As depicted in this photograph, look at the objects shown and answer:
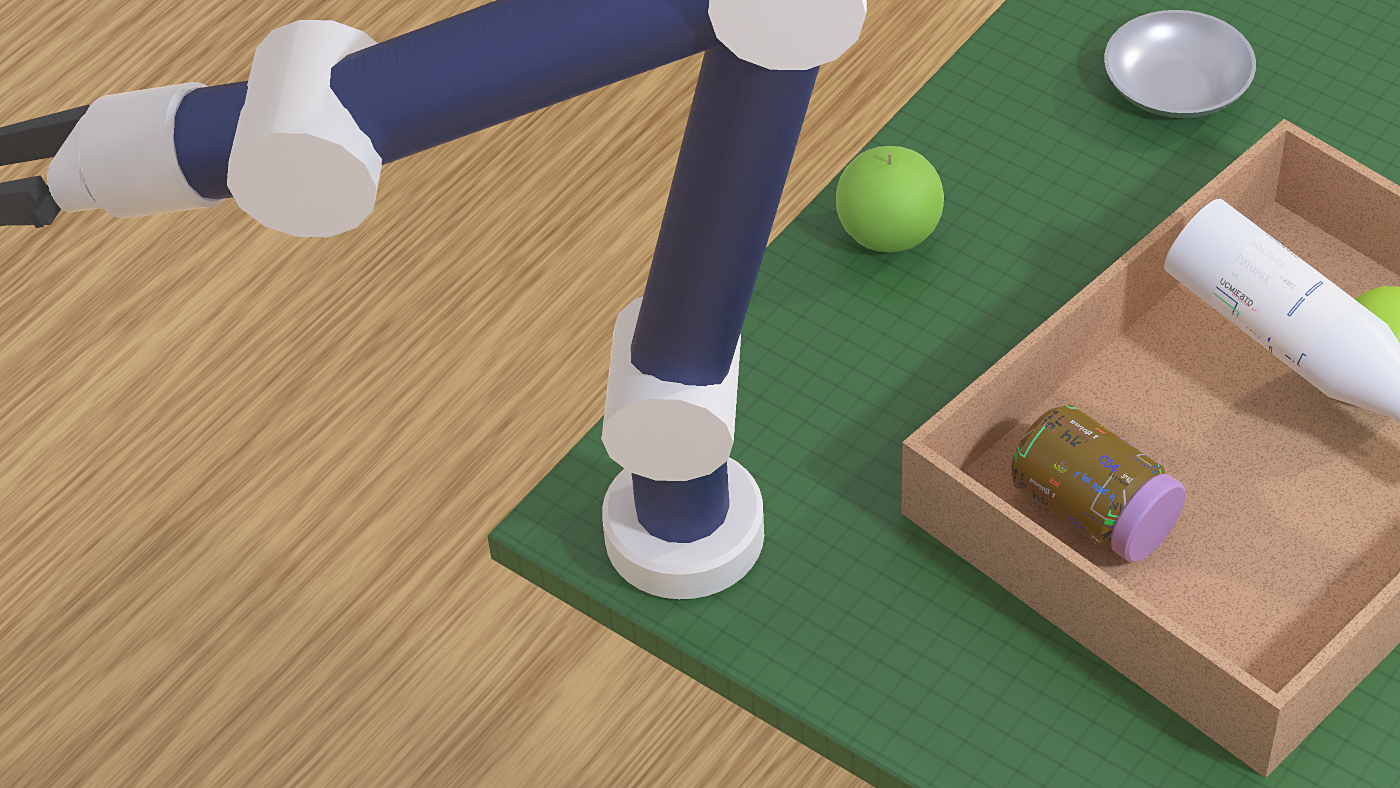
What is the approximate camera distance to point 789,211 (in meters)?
2.962

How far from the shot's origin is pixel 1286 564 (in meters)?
1.778

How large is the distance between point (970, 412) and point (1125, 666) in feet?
0.646

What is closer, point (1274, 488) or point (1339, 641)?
point (1339, 641)

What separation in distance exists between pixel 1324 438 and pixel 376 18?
163.4 cm

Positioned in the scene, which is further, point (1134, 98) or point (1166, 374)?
point (1134, 98)

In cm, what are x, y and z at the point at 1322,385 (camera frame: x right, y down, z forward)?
(40.2, -0.5, 177.5)

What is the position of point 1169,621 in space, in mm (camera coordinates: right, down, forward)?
(285, 138, 1666)

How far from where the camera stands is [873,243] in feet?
6.379

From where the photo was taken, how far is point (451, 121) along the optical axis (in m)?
1.451

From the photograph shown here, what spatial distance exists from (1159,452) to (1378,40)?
45.0 cm

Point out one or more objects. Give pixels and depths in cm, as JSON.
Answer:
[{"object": "bowl", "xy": [1180, 63], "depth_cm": 208.1}]

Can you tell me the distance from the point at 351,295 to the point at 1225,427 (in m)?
1.289

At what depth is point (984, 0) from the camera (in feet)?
10.381

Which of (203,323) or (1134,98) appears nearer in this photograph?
(1134,98)

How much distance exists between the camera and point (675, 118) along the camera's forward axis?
306.2 cm

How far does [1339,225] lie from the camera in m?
1.949

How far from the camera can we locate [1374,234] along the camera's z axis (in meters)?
1.927
